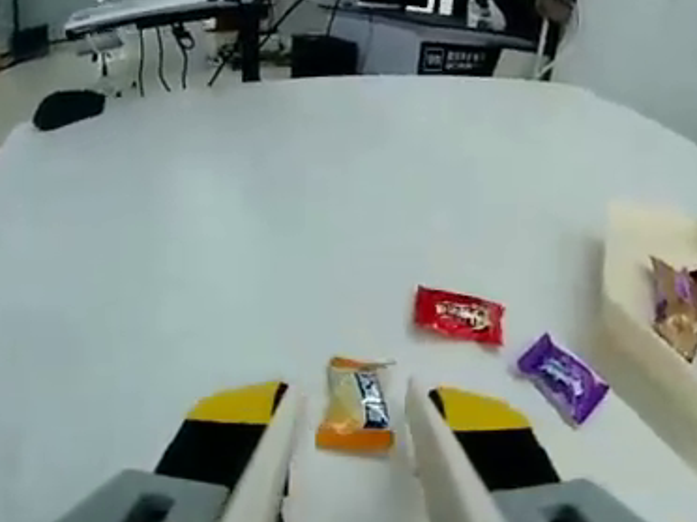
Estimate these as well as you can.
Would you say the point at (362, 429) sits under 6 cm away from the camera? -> No.
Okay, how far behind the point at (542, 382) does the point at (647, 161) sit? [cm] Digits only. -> 26.9
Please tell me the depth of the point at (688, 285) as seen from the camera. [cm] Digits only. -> 17.2
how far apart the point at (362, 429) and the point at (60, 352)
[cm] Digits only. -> 13.8
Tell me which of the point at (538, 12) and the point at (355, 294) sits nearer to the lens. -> point at (355, 294)
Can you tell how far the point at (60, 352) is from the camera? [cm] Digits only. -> 14.4
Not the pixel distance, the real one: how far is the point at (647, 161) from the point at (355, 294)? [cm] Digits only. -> 49.7
